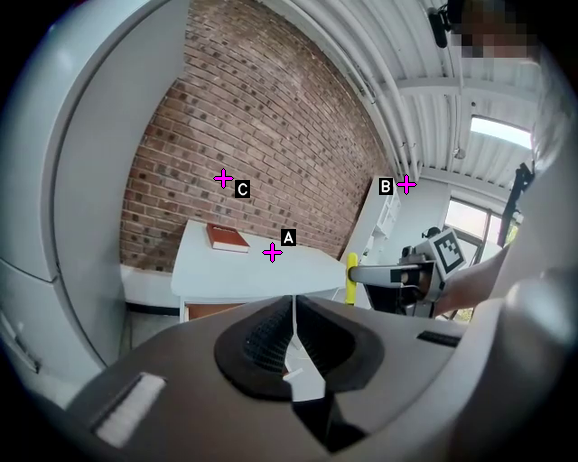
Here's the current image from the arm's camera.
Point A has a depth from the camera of 80.6 cm.
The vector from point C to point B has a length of 319.3 cm.
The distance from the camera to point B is 222.8 cm.
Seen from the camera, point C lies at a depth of 74.6 cm.
